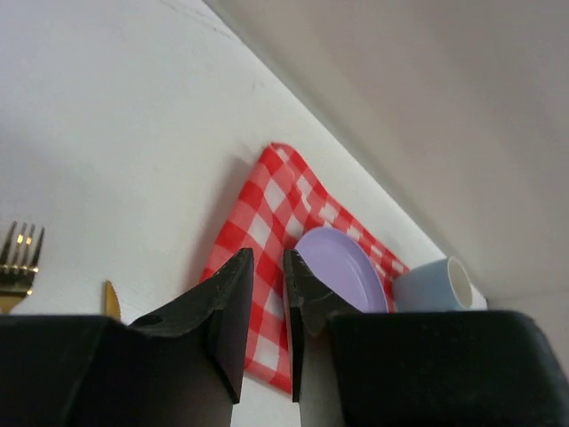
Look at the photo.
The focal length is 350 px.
### Suppose something hits the gold knife at (111, 302) on the side opposite the gold fork at (19, 271). Does the gold knife at (111, 302) move right or left in the image?
left

### To tow the gold knife at (111, 302) over to the gold fork at (19, 271), which way should the robot drag it, right or left?
left

